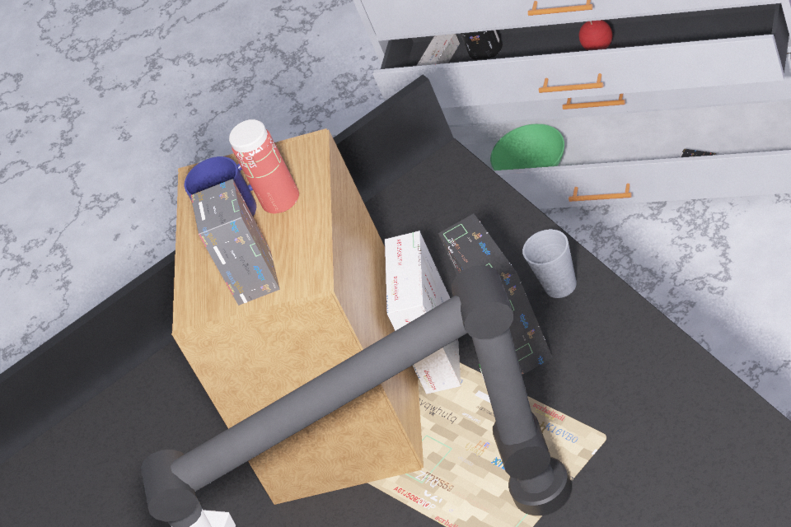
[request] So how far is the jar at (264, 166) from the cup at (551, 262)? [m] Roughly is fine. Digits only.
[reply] 0.6
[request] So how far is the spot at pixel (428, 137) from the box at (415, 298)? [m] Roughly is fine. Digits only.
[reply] 0.6
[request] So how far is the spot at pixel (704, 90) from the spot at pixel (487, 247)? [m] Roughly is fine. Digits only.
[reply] 1.2
